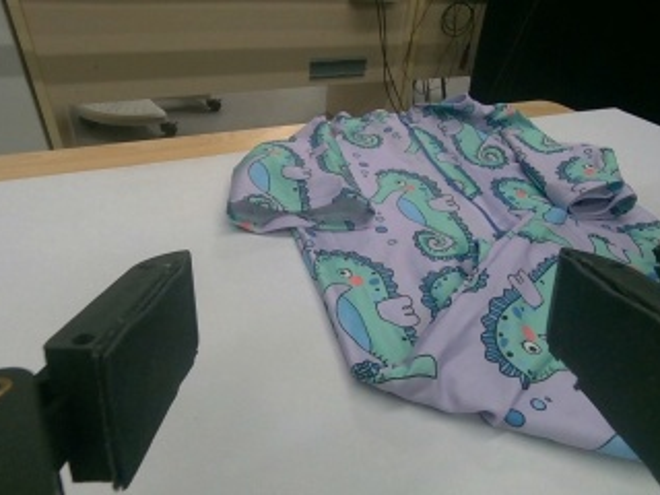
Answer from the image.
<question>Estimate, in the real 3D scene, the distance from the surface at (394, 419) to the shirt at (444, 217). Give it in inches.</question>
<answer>6.9 inches</answer>
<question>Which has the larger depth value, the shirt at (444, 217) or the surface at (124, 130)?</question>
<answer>The surface at (124, 130)</answer>
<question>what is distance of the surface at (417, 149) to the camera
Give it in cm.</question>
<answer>41.4 centimetres</answer>
